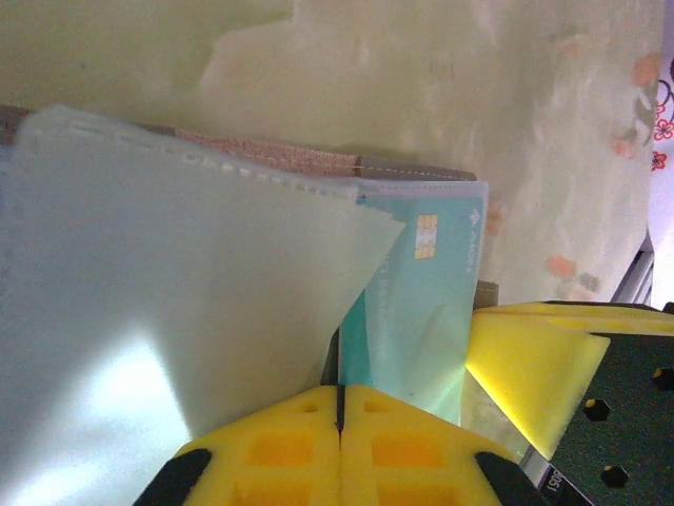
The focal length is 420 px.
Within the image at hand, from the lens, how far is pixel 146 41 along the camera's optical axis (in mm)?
64

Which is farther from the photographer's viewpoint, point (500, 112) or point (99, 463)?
point (500, 112)

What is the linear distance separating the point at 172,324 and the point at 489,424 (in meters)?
0.165

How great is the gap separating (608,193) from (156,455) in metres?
0.315

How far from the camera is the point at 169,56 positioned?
6.6 centimetres

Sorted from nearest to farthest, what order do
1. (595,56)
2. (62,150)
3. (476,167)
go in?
(62,150) → (476,167) → (595,56)

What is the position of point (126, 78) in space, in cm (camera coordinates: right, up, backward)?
(-3.2, 2.6, -6.2)

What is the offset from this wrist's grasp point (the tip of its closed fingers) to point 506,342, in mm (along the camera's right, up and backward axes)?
(48, 4, -26)

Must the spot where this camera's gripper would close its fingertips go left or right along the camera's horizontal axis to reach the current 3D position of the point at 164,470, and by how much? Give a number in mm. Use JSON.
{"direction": "left", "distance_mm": 25}

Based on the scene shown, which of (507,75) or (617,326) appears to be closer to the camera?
(617,326)

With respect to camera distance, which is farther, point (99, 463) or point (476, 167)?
point (476, 167)

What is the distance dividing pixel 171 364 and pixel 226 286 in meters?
0.015

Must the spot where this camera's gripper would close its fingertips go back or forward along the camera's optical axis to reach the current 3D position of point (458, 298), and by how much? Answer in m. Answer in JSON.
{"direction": "forward", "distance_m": 0.023}

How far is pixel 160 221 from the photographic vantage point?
0.059m

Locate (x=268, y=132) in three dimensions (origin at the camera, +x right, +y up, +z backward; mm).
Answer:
(-14, 24, -82)

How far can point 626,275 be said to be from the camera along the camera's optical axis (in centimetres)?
38.8

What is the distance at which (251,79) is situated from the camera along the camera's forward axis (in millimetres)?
77

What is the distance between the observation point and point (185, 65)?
6.8cm

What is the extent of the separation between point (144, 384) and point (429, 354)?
74 millimetres

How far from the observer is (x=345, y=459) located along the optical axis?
60mm

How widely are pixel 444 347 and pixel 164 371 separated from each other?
7.9 centimetres

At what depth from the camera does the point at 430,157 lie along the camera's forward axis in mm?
123

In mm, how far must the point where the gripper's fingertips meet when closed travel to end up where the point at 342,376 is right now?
5

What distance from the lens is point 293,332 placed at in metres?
0.080

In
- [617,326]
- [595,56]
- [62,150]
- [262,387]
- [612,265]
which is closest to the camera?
[62,150]

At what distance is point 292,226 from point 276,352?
2.4cm

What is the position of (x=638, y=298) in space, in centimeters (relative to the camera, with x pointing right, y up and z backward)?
(31.3, -4.8, -42.5)
